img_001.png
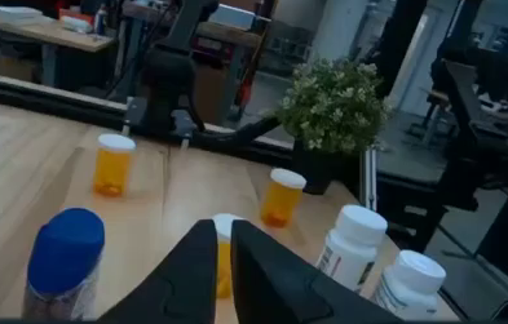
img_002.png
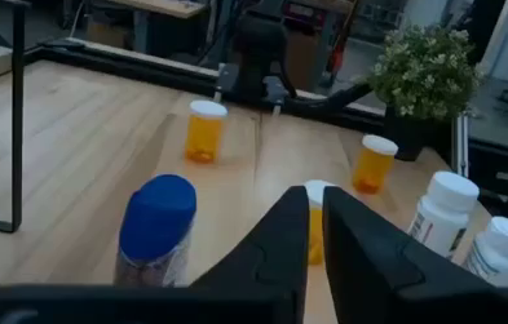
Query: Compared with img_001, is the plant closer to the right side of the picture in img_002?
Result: yes
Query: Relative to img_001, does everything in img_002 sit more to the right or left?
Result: right
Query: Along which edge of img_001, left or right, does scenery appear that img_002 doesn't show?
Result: right
